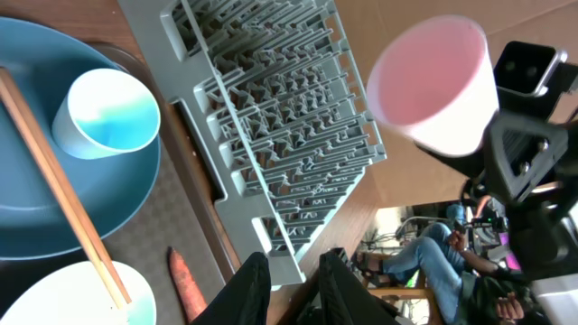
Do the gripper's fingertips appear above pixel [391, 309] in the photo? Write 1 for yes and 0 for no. 1.
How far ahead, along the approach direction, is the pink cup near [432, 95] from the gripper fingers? Approximately 10.1 centimeters.
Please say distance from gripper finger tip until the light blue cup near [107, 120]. Approximately 29.6 centimeters.
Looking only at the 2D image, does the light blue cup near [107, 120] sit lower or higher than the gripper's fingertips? Higher.
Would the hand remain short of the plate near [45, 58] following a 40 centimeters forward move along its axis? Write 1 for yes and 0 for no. 0
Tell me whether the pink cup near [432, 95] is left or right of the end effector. Right.
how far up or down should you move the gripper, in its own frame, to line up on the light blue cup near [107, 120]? Down: 2.2 centimeters.
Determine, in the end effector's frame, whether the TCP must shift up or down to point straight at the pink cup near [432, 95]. Up.
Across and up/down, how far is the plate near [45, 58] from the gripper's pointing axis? Left: 23.2 centimeters, up: 4.0 centimeters.
